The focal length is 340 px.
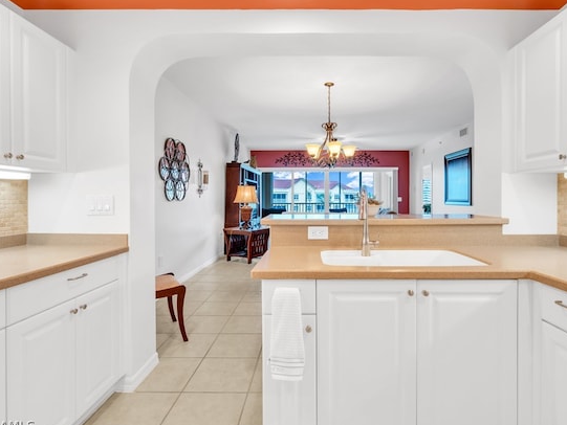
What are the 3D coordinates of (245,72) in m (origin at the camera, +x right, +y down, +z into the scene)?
(-0.39, -1.48, 3.65)

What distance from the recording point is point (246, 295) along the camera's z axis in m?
3.84

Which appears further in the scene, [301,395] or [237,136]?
[237,136]

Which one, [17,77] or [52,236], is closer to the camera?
[17,77]

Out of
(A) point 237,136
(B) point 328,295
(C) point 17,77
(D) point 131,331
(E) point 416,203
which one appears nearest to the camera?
(B) point 328,295

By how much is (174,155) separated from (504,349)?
3663mm

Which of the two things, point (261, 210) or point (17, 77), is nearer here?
point (17, 77)

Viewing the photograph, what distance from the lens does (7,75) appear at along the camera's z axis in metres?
1.63

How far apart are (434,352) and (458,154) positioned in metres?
5.71

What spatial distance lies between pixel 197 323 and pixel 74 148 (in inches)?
68.0

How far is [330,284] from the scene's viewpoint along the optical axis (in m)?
1.37

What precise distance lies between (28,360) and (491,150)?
2.53 metres

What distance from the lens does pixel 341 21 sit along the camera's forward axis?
197 centimetres

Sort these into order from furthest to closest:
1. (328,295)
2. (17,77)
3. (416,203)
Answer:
(416,203) → (17,77) → (328,295)

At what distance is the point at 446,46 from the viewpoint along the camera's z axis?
208 centimetres

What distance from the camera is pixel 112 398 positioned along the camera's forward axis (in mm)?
1951

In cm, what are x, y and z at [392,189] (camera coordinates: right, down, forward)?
(296, -61, 918)

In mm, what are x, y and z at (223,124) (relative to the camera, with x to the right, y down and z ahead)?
(-1028, -1539, 5988)

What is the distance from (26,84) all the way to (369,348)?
6.61 ft

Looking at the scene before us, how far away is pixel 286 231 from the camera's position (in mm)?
2042

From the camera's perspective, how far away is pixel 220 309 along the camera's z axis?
11.1ft

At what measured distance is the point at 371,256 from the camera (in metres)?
1.88

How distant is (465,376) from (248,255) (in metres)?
4.45
